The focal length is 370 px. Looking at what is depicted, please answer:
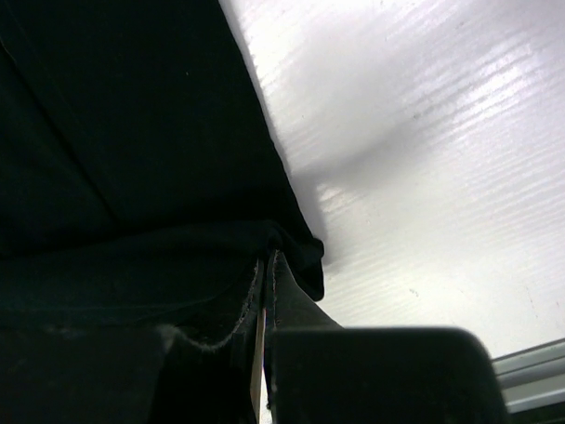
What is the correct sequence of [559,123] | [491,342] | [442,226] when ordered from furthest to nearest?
[491,342] > [442,226] > [559,123]

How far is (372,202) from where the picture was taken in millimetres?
179

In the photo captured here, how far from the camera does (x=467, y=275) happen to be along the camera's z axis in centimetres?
18.9

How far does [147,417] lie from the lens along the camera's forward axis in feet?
0.096

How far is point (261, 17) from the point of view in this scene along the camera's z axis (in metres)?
0.149

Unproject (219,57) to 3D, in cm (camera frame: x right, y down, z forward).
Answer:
(-2.7, -6.6, 15.6)

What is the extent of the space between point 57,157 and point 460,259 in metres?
0.216

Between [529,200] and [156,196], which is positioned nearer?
[529,200]

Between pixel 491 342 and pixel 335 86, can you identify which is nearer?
pixel 335 86

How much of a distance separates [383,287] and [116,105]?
16.5cm

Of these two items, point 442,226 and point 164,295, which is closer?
point 442,226

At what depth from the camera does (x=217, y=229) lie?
0.192 m

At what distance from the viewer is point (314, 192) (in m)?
0.182

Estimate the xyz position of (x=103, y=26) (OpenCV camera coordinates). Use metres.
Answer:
(-0.076, -0.079, 0.155)

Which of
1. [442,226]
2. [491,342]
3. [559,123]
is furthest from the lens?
[491,342]

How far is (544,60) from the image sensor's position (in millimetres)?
140

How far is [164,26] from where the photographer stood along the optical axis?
152 millimetres

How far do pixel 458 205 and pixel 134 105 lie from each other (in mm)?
160

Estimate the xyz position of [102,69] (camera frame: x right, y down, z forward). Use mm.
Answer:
(-82, -65, 165)

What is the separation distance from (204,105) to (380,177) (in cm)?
8.7

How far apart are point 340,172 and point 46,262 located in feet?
0.613

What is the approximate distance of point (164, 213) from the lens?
198mm

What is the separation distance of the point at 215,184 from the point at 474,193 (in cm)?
12.4
